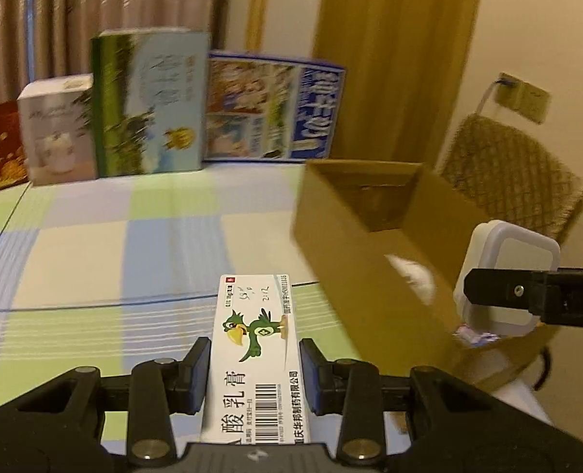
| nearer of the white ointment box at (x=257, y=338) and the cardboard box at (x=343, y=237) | white ointment box |
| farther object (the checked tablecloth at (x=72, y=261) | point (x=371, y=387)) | checked tablecloth at (x=72, y=261) |
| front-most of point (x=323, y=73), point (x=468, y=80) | point (x=323, y=73) |
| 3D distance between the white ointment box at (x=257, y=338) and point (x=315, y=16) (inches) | 30.8 |
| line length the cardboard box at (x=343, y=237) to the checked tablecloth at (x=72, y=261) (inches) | 14.0 |
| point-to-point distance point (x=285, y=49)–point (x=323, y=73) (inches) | 10.3 |
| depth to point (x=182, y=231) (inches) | 20.6 |
